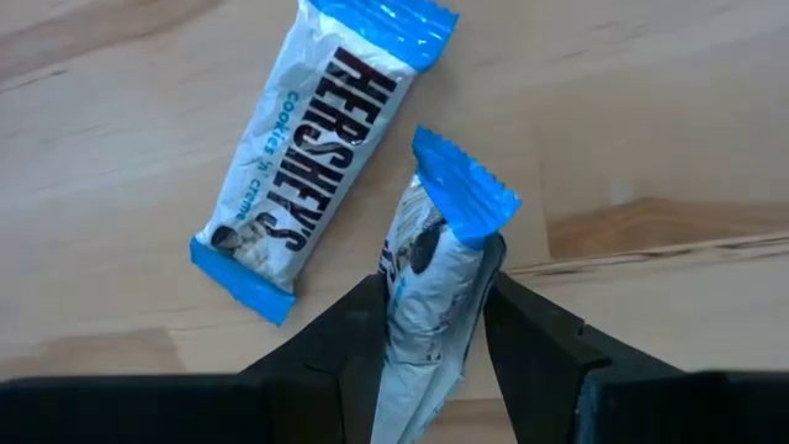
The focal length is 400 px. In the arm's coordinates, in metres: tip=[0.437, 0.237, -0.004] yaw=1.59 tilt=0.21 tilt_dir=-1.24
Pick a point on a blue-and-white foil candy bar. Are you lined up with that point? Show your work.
Blue-and-white foil candy bar: pixel (434, 267)
Where the gripper would land: (441, 289)
Error right in the image: about 0.000 m
Error up in the image: about 0.017 m
Image right, in the arm's axes = (cos(yaw), sin(yaw)) = (cos(1.59), sin(1.59)) = (-0.019, 1.000)
Image up, in the arm's axes = (-sin(yaw), cos(yaw)) = (-1.000, -0.019)
Move = error right * image right + error up * image up = 0.000 * (-0.019, 1.000) + 0.017 * (-1.000, -0.019) = (-0.017, 0.000) m
Goal = tip + move = (0.437, 0.237) + (-0.017, 0.000) = (0.420, 0.237) m
Length of the move = sqrt((-0.017)^2 + 0.000^2) = 0.017 m
Lined up (within 0.02 m)? 0.017 < 0.02, so yes
